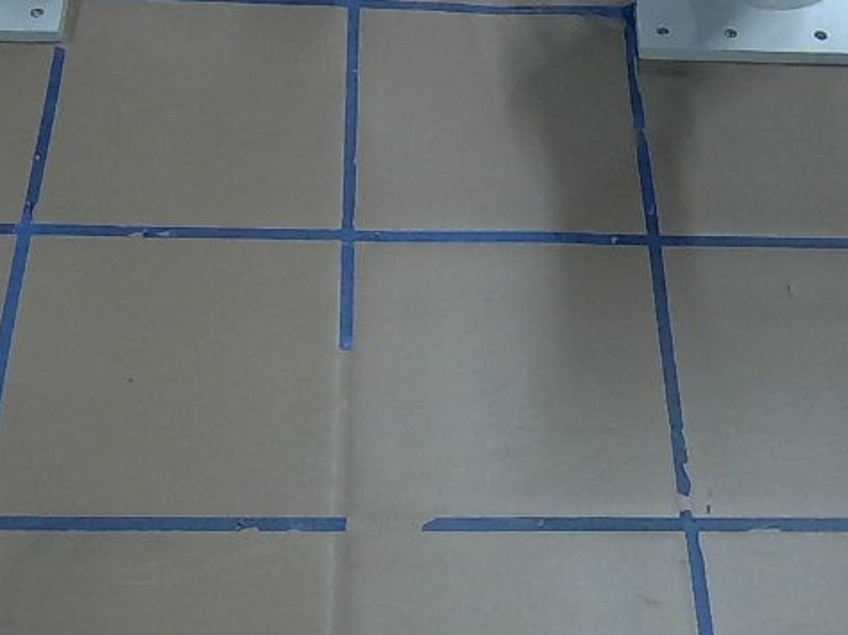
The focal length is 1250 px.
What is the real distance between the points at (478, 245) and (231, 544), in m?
0.302
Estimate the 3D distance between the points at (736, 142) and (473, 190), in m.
0.228
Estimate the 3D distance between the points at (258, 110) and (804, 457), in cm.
51.2
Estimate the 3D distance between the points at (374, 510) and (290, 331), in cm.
15.6
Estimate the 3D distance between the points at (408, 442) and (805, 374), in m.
0.303
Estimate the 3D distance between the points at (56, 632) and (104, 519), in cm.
8.0
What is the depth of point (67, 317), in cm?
92.4
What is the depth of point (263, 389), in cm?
90.2
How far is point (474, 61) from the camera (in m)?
1.064
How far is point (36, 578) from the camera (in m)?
0.826
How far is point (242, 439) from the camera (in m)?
0.881
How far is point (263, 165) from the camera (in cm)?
99.9
